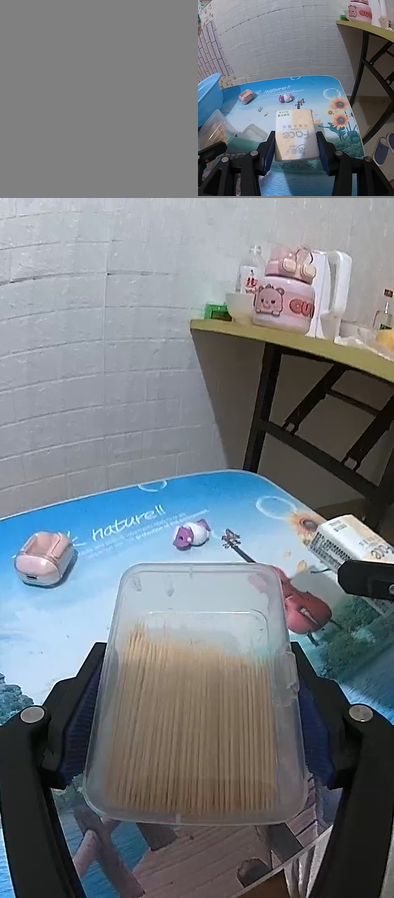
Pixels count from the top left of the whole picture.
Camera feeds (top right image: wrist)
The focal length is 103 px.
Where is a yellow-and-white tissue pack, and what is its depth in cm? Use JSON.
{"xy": [295, 134], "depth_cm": 10.9}
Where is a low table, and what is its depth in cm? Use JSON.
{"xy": [329, 95], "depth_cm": 25.9}
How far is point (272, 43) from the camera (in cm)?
61.3
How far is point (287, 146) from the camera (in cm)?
10.1
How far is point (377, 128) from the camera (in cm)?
40.0
